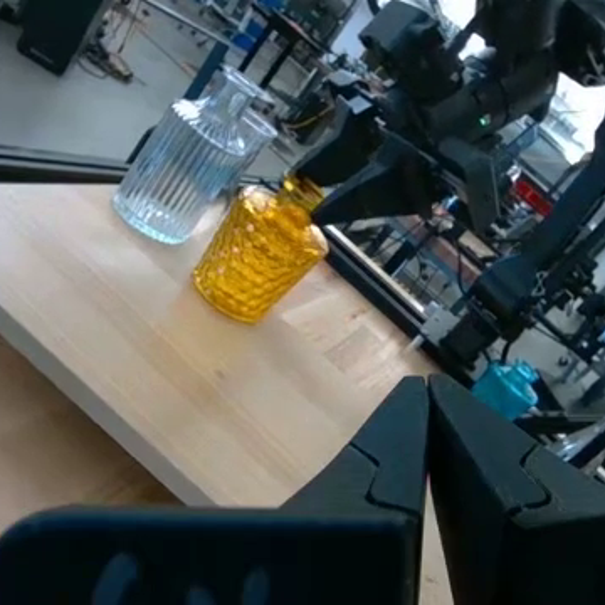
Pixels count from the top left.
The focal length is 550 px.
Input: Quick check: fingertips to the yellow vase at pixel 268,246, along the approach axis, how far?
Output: 10.2in from the fingertips.
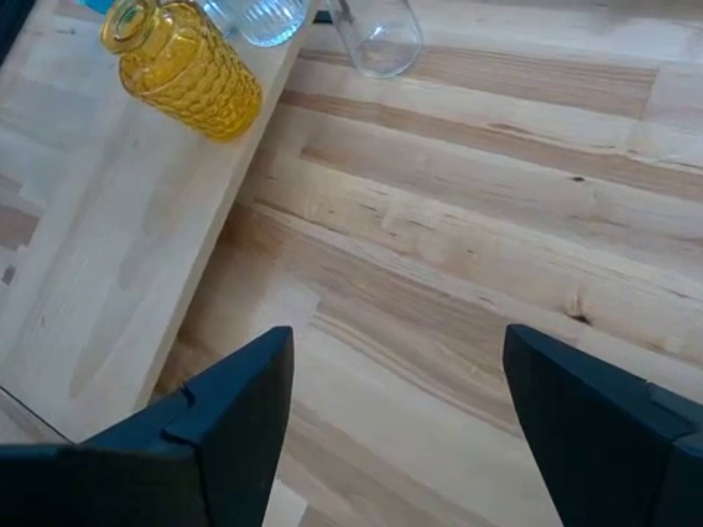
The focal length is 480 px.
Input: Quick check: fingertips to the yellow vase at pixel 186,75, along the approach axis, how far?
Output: 8.9in from the fingertips.
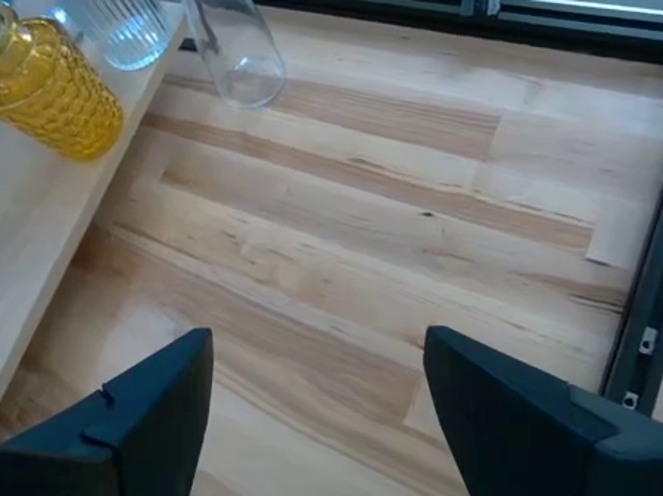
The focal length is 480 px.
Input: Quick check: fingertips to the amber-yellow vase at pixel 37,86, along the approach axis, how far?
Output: 8.4in from the fingertips.
